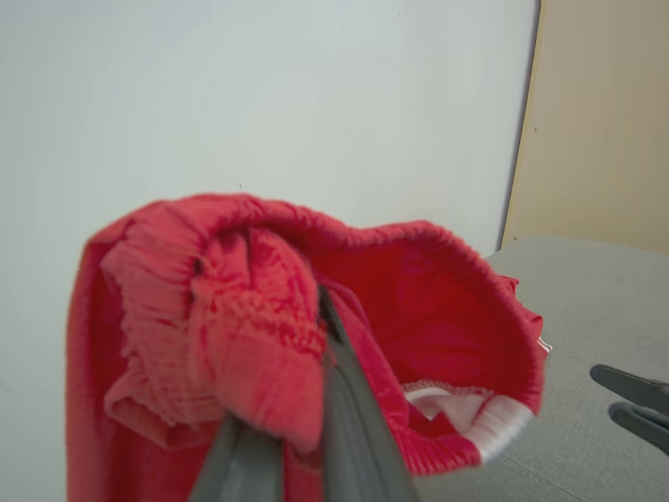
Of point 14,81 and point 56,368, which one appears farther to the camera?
point 56,368

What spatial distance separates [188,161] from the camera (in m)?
0.526

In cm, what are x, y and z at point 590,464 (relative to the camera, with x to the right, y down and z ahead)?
(28.7, 23.9, 39.2)

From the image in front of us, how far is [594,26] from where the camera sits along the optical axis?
114.5cm

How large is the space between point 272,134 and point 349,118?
207 millimetres

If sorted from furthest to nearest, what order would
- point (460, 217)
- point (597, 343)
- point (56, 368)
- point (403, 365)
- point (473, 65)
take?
1. point (460, 217)
2. point (473, 65)
3. point (597, 343)
4. point (56, 368)
5. point (403, 365)

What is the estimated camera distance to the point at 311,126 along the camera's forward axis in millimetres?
689

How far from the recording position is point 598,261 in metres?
0.870

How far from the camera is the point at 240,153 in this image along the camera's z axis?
0.587m

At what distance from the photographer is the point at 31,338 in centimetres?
40.9

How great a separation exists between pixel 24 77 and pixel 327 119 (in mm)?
501

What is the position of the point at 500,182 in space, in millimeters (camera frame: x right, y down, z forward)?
(625, -259, 1379)

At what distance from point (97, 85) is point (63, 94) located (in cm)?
4.4

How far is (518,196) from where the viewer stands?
1.466m

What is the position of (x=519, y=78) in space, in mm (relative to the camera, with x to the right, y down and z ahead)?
(653, -613, 1298)

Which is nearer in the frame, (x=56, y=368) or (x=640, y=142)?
(x=56, y=368)

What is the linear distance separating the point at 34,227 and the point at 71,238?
44 millimetres

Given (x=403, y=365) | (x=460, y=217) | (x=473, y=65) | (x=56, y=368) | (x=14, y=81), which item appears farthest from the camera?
(x=460, y=217)

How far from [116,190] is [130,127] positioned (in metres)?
0.091

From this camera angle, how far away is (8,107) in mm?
354

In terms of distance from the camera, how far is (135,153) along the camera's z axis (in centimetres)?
46.7

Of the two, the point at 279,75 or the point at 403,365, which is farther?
the point at 279,75

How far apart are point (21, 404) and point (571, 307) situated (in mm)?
924
